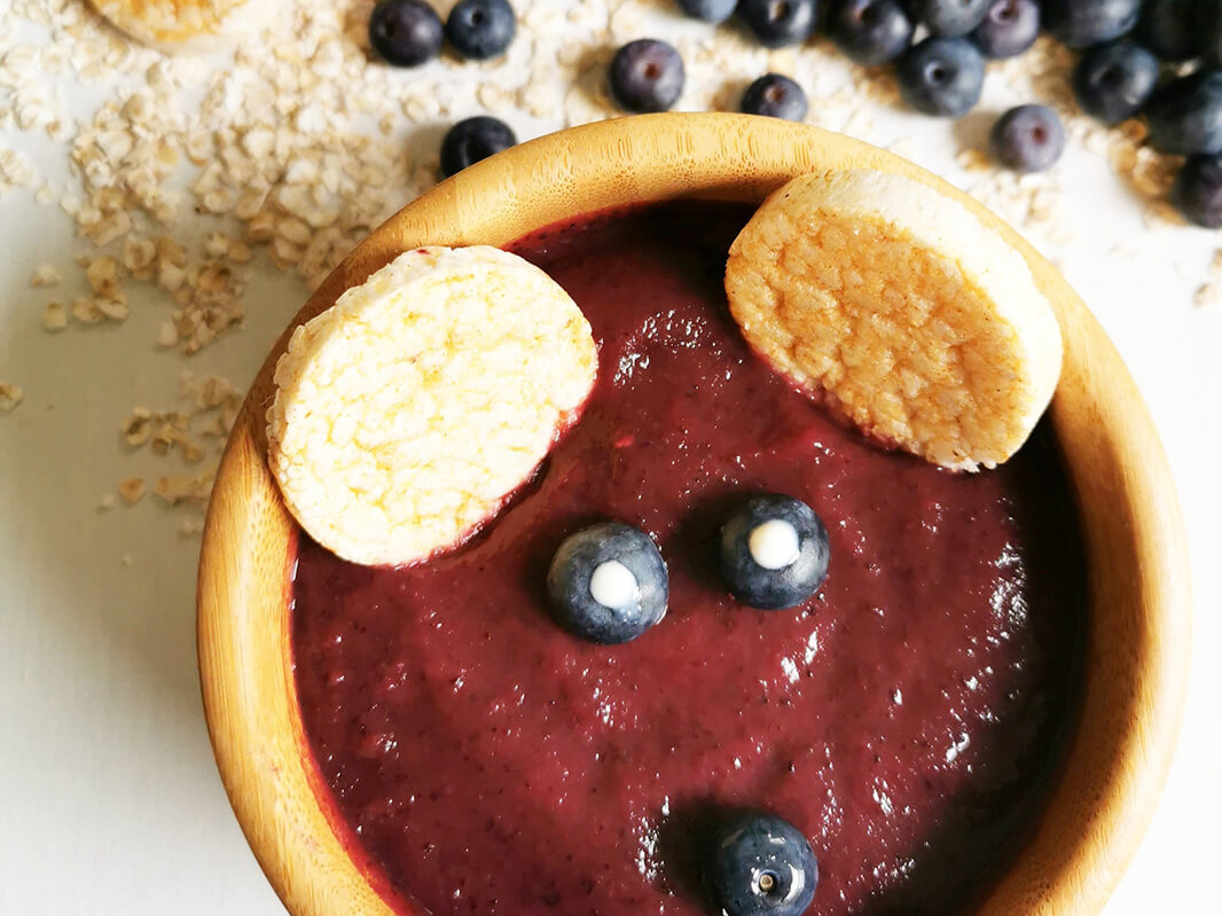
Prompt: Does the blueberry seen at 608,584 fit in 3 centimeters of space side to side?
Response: Yep.

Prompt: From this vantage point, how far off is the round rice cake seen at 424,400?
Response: 22.4 centimeters.

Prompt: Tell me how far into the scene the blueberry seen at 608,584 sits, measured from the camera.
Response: 21.9 centimeters.

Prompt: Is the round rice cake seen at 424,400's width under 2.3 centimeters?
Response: Nope.

